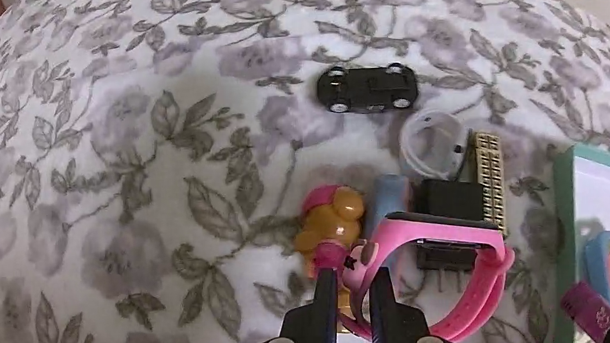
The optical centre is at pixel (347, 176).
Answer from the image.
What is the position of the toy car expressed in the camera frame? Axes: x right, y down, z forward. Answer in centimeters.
[-0.2, -6.8, 24.5]
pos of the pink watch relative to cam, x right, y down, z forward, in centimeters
[5.0, 3.9, 12.2]
